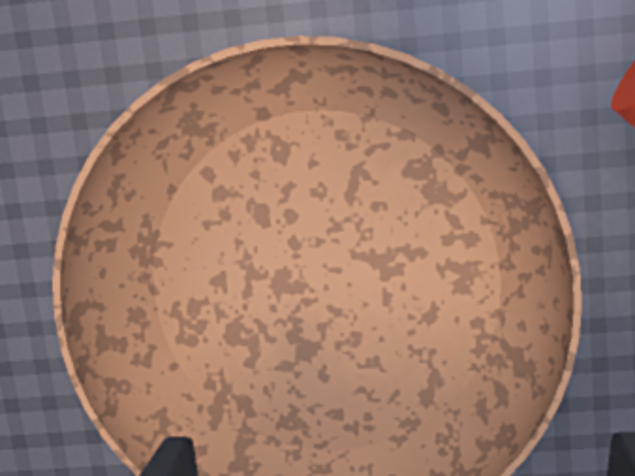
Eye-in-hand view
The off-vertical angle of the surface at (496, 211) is 49 degrees.
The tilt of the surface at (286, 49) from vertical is 21 degrees.
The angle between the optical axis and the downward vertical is 14 degrees.
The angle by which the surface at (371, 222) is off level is 0 degrees.
